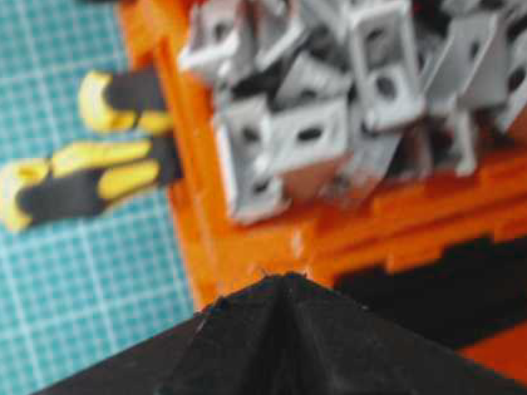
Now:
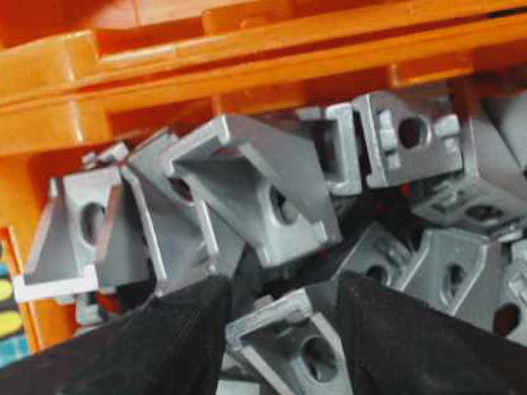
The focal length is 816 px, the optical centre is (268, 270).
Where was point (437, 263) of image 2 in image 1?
[462, 44]
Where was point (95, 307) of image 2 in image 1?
[226, 95]
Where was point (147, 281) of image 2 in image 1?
[260, 73]
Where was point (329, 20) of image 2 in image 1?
out of view
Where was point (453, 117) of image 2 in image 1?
out of view
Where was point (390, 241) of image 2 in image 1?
[429, 35]
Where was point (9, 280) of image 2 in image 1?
[145, 141]
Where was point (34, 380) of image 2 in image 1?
on the gripper
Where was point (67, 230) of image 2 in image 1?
[203, 42]
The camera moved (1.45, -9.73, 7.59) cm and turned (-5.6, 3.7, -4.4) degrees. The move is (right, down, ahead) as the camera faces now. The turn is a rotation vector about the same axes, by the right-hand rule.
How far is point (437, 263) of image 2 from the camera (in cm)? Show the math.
In image 1: (462, 44)
Lens distortion: small
Without the rotation = (462, 44) rotated by (5.6, -3.7, 4.4) degrees = (432, -27)
Shift in y = -27 - 263 = -290 px
Pixels from centre = -27 - 270 = -297 px
Depth = (focal length * move down - pixels from centre * move ahead) / shift = (816 * (-9.73) - (-297) * 7.59) / (-290) = (-7939.68 - (-2254.23)) / (-290) = -5685.45 / (-290) = 19.6 cm
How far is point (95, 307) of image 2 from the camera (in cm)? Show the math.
In image 1: (226, 95)
Lens distortion: small
Without the rotation = (226, 95) rotated by (5.6, -3.7, 4.4) degrees = (188, 4)
Shift in y = 4 - 307 = -303 px
Pixels from centre = 4 - 270 = -266 px
Depth = (focal length * move down - pixels from centre * move ahead) / shift = (816 * (-9.73) - (-266) * 7.59) / (-303) = (-7939.68 - (-2018.94)) / (-303) = -5920.74 / (-303) = 19.5 cm
